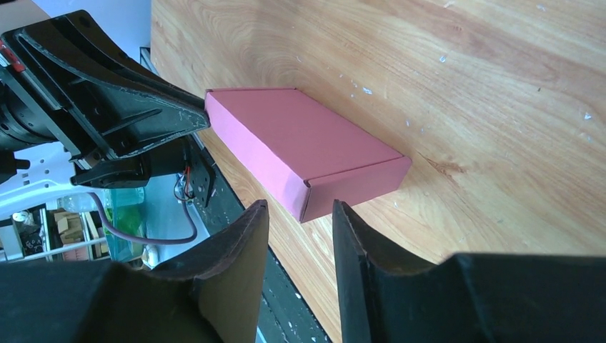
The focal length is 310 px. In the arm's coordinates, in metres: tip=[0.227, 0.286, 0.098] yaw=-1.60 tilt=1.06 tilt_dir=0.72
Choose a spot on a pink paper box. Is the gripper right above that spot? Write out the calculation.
Pink paper box: pixel (314, 158)
Going straight down, the gripper lands at: (296, 204)
Gap right in the picture ≈ -0.008 m, ignoring height (the point only appears right of the landing spot because of the viewpoint)
Gap up in the picture ≈ 0.021 m
Picture right, in the arm's axes = (cos(yaw), sin(yaw)) = (cos(-1.60), sin(-1.60)) = (-0.029, -1.000)
Picture up, in the arm's axes = (-sin(yaw), cos(yaw)) = (1.000, -0.029)
Move = gap right * picture right + gap up * picture up = -0.008 * (-0.029, -1.000) + 0.021 * (1.000, -0.029) = (0.021, 0.007) m
Target = tip + move = (0.227, 0.286) + (0.021, 0.007) = (0.248, 0.293) m
Length of the move = sqrt(0.021^2 + 0.007^2) = 0.022 m
Lined up (within 0.02 m)? 0.022 >= 0.02, so no
